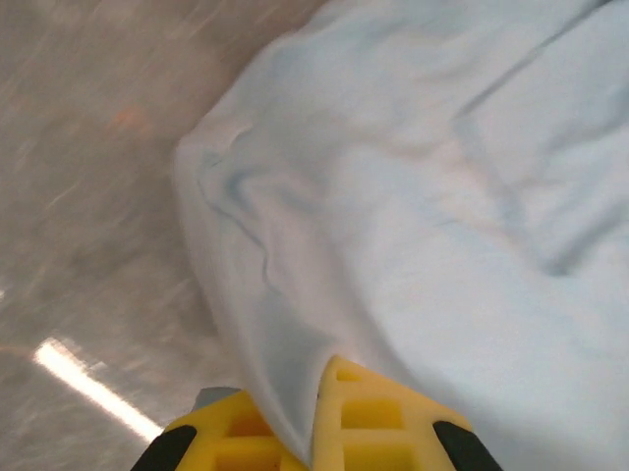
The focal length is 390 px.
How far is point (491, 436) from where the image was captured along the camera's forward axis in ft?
1.154

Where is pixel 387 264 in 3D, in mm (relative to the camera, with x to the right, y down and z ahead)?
(55, 20, 275)

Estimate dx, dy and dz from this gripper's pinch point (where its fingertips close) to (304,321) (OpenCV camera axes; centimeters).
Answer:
(-0.5, 2.3, 16.7)

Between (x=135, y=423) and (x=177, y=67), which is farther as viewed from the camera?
(x=135, y=423)

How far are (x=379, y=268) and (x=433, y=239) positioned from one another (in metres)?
0.049

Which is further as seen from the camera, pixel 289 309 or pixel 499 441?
pixel 499 441

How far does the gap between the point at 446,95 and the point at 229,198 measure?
16.5 cm

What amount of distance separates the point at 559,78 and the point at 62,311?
38.0 cm

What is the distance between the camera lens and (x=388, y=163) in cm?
25.9

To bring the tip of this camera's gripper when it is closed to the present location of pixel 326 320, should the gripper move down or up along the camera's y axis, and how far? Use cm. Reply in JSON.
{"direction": "down", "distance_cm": 2.3}

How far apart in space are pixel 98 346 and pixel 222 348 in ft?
0.231

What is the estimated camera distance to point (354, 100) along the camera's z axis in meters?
0.243

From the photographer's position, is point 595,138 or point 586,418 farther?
point 586,418

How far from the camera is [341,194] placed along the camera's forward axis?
0.823ft

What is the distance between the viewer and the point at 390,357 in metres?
0.292

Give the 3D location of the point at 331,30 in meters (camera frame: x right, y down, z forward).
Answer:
(0.013, -0.123, 0.229)

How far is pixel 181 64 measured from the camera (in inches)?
8.03

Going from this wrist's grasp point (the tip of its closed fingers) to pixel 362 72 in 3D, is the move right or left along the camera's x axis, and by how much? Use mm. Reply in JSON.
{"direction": "right", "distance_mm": 32}

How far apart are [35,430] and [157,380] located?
6.7 cm

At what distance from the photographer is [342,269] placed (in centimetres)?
26.3

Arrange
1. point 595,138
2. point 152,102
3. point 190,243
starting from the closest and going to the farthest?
point 152,102 → point 190,243 → point 595,138

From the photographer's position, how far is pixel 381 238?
0.269 metres

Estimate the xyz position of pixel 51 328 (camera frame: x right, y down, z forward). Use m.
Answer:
(-0.139, 0.050, 0.207)

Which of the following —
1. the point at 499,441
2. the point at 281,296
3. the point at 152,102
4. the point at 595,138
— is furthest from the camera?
the point at 499,441

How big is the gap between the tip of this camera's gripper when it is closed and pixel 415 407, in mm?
31

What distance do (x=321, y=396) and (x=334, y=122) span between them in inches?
7.76

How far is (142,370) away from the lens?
0.229 m
